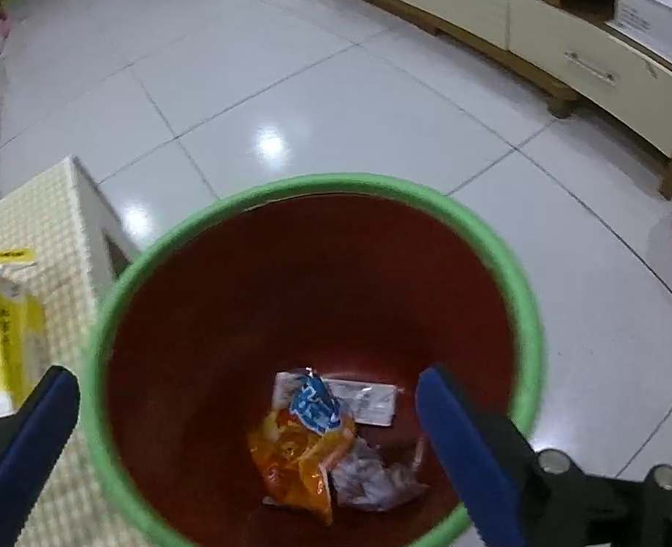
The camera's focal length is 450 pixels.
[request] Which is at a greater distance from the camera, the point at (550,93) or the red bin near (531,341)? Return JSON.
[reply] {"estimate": "point at (550,93)"}
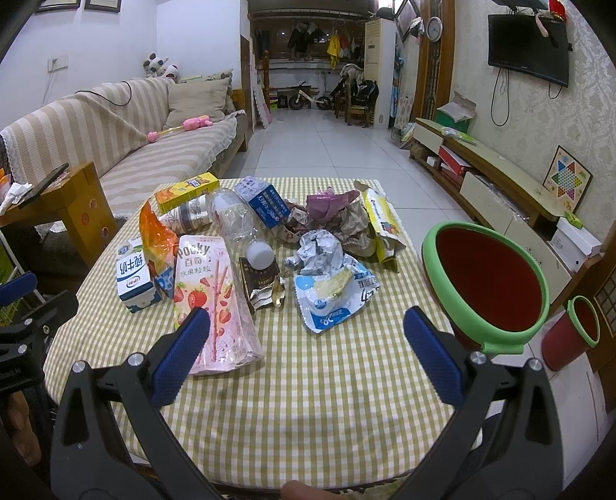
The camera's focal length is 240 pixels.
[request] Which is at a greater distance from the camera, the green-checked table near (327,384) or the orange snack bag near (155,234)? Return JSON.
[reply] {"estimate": "orange snack bag"}
